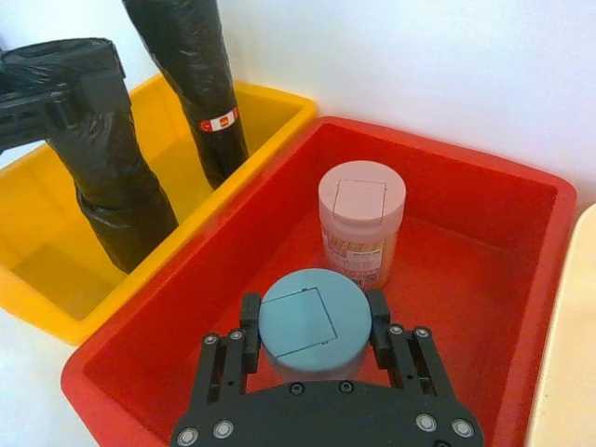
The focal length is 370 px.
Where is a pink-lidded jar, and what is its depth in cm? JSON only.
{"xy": [361, 219], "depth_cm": 19.5}
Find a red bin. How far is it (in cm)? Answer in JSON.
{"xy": [484, 243], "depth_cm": 26.8}
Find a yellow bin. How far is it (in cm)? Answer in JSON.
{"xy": [270, 108], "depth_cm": 32.6}
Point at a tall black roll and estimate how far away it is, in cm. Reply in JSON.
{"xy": [190, 66], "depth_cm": 24.3}
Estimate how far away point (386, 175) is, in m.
0.213
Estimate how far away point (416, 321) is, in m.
0.238
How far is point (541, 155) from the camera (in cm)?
23.1
